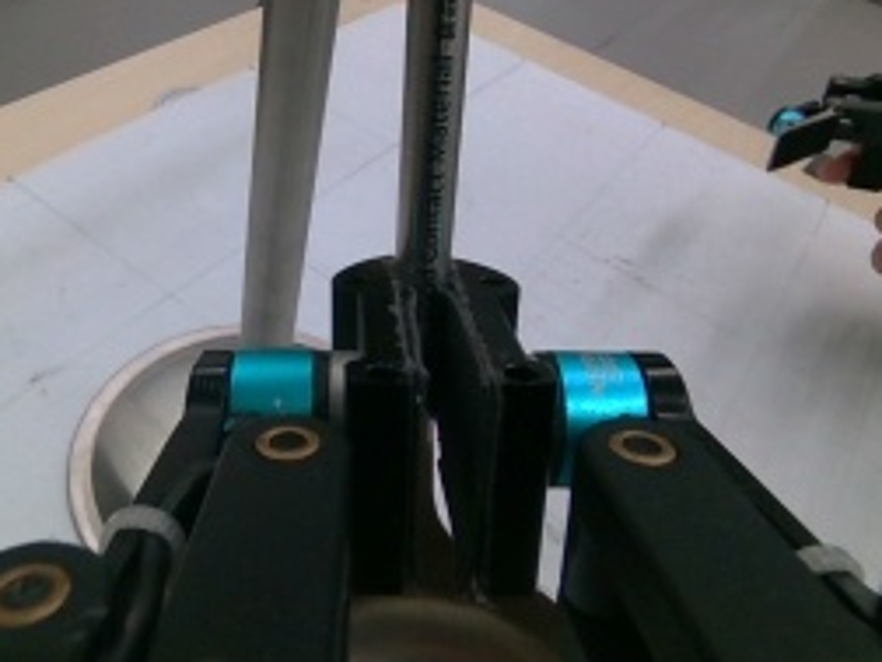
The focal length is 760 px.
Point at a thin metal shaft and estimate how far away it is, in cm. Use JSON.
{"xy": [267, 250], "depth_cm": 23.2}
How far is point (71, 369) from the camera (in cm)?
34.3
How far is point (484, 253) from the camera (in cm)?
44.5
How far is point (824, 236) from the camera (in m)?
0.516
